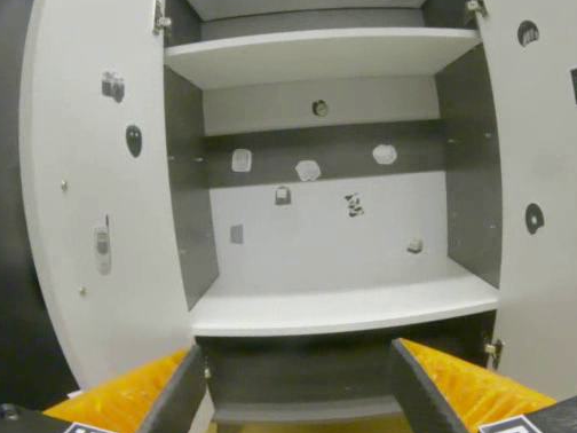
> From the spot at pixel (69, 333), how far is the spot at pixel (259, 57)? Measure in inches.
18.9
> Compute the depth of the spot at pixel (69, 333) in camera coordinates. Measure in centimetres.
23.0
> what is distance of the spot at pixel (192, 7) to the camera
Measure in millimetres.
554
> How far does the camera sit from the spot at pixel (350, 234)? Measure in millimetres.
719
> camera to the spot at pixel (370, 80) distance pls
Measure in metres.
0.668
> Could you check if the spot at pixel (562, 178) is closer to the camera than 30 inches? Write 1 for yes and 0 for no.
1
